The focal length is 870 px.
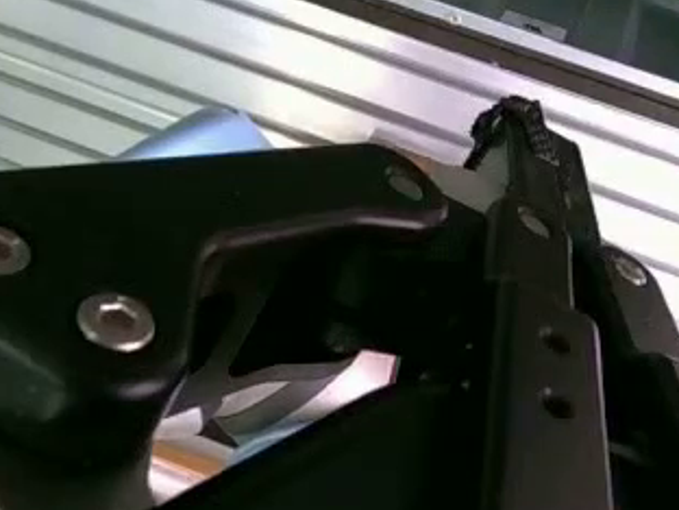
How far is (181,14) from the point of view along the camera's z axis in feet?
1.989

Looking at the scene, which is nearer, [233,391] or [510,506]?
[510,506]

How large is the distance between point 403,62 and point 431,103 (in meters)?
0.034

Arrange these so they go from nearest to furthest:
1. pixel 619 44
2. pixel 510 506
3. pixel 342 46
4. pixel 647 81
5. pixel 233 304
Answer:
1. pixel 510 506
2. pixel 233 304
3. pixel 647 81
4. pixel 619 44
5. pixel 342 46

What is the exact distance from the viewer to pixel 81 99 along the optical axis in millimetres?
678

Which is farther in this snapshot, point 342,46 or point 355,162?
point 342,46

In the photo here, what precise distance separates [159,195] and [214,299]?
1.3cm

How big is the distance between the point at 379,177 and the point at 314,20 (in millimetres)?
481

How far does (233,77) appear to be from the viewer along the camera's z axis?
0.619 meters

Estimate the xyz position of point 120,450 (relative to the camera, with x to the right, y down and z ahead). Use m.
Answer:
(-0.019, 0.017, 0.078)

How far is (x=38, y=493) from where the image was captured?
0.075 meters

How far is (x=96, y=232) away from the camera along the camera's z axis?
0.088m

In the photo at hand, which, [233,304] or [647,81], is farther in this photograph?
[647,81]

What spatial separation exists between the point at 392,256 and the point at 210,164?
2.5 cm

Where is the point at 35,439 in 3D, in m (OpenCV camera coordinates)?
(-0.025, 0.015, 0.076)

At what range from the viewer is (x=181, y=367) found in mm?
79

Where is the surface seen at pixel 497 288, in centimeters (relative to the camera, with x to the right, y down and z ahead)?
(1.8, 0.4, 10.0)

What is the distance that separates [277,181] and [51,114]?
63.5 cm

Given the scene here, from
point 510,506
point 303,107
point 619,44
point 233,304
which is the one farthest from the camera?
point 303,107

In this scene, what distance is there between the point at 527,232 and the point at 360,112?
1.603ft

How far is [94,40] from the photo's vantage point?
2.111 ft

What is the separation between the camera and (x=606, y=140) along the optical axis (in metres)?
0.540

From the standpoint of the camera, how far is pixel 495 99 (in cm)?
55.6
